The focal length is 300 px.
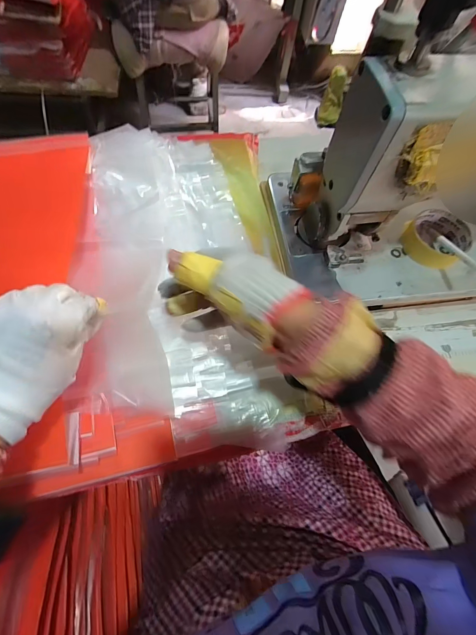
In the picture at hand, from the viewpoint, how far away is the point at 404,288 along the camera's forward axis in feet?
1.34

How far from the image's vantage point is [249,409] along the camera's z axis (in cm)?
35.3

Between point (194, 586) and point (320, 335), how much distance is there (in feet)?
1.08

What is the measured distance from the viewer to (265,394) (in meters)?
0.36

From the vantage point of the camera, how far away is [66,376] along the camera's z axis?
0.789 ft

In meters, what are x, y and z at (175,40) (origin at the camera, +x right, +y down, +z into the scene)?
(-0.237, -1.039, 1.116)

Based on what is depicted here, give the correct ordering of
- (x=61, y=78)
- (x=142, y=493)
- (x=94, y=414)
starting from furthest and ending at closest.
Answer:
(x=61, y=78)
(x=142, y=493)
(x=94, y=414)

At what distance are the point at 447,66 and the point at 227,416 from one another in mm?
404

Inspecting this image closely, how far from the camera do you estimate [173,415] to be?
32.7cm

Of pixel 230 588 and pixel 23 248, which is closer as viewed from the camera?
pixel 230 588

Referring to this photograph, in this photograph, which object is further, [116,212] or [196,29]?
[196,29]

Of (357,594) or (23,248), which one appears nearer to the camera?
(357,594)

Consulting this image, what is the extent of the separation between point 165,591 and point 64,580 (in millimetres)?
124

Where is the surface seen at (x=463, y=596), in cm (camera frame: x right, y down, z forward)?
(14.5, 18.1, 20.3)

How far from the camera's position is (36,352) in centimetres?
21.1

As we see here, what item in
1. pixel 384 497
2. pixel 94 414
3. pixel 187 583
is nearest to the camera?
pixel 94 414

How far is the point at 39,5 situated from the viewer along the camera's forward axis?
3.543 ft

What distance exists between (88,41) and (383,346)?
74.80 inches

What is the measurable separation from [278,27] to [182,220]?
1936mm

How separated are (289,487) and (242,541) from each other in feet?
0.42

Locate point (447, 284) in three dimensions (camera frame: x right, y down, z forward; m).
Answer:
(0.282, -0.044, 0.417)

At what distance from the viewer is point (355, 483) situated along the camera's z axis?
1.512ft

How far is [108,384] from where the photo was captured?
31.7 cm
